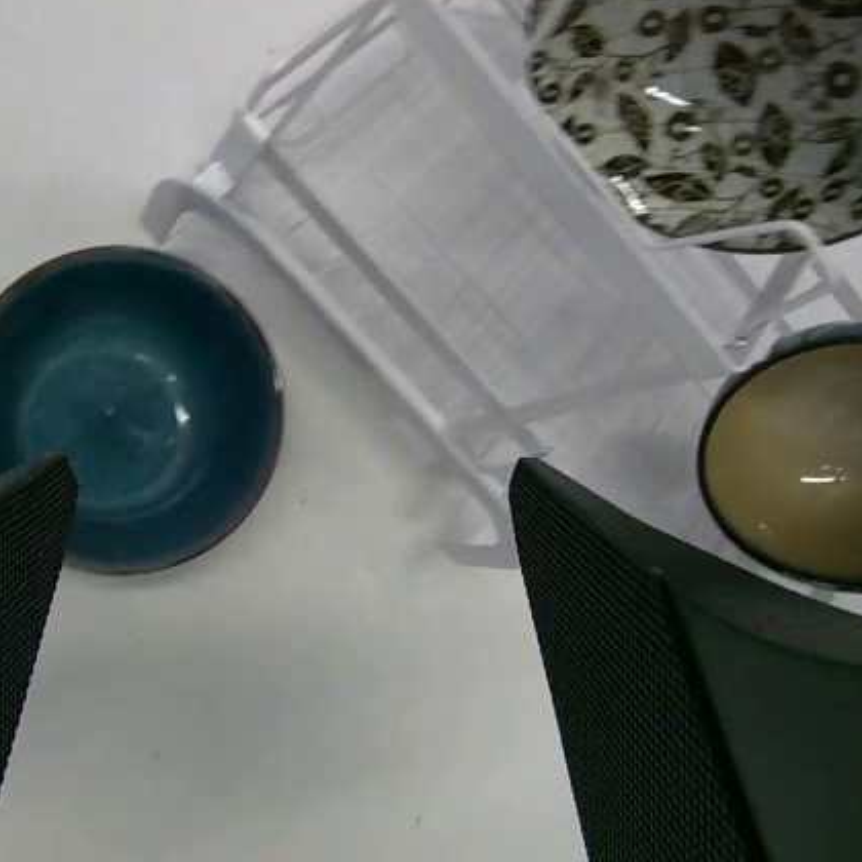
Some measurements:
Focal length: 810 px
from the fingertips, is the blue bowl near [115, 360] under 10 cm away no
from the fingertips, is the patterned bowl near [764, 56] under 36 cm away yes
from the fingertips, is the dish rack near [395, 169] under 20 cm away no
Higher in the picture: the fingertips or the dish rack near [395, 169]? the dish rack near [395, 169]
